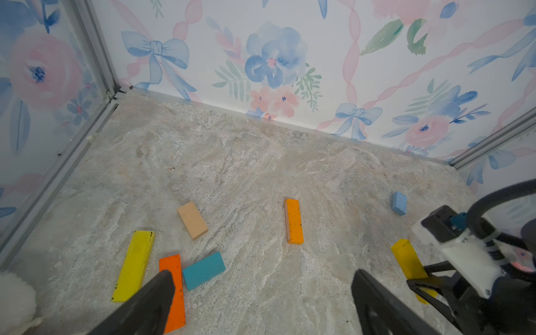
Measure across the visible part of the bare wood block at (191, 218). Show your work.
Physical span ≈ 5.9 cm
Edges: (184, 204), (201, 235)
Apparent span = sqrt((201 - 184)^2 + (235 - 204)^2) = 35 px
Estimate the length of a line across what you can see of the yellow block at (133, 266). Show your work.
Physical span ≈ 3.2 cm
Edges: (123, 263), (145, 270)
Apparent span = sqrt((145 - 123)^2 + (270 - 263)^2) = 23 px
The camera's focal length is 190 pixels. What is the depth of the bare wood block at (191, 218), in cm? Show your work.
Distance from the camera = focal length * physical span / apparent span = 190 * 5.9 / 35 = 32.0 cm
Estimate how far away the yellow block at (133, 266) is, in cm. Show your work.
Distance from the camera = focal length * physical span / apparent span = 190 * 3.2 / 23 = 26.4 cm
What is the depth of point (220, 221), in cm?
35.0
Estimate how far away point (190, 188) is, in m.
0.370
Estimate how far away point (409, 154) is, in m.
0.661
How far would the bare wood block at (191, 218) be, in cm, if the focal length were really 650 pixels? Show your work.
Distance from the camera = focal length * physical span / apparent span = 650 * 5.9 / 35 = 109.6 cm
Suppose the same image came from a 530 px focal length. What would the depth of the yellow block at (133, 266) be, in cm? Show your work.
Distance from the camera = focal length * physical span / apparent span = 530 * 3.2 / 23 = 73.7 cm
